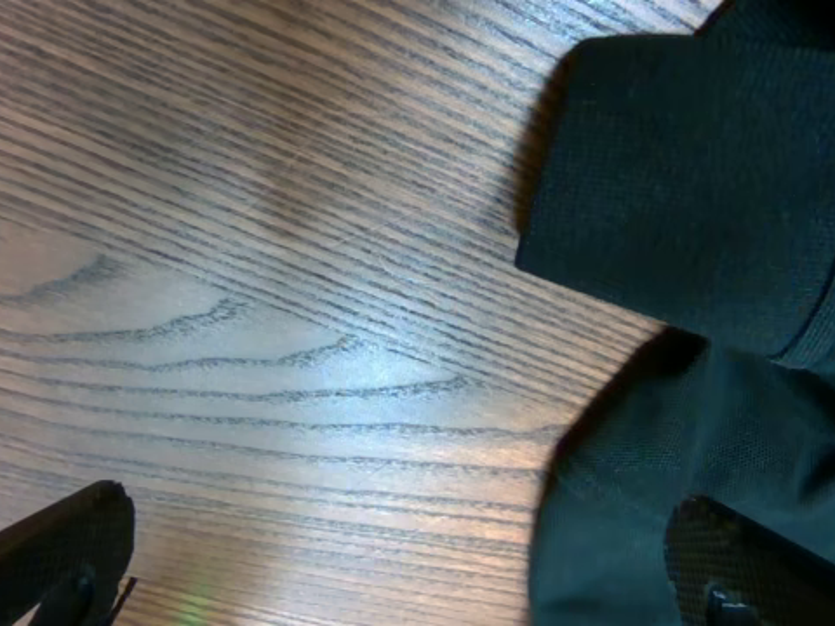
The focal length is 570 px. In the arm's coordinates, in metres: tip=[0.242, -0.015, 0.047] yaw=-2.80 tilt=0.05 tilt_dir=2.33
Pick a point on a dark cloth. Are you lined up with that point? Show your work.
Dark cloth: pixel (747, 199)
Where the gripper would land: (398, 337)
Offset right in the picture ≈ 0.069 m
Offset up in the picture ≈ 0.044 m
Picture right, in the arm's axes = (cos(yaw), sin(yaw)) = (cos(-2.80), sin(-2.80)) = (-0.942, -0.335)
Picture up, in the arm's axes = (-sin(yaw), cos(yaw)) = (0.335, -0.942)
Move = offset right · picture right + offset up · picture up = 0.069 · (-0.942, -0.335) + 0.044 · (0.335, -0.942) = (-0.050, -0.065) m
Goal = tip + move = (0.242, -0.015) + (-0.050, -0.065) = (0.192, -0.080) m
Length of the move = √((-0.050)² + (-0.065)²) = 0.082 m
Lined up (within 0.02 m)? 0.082 ≥ 0.02, so no
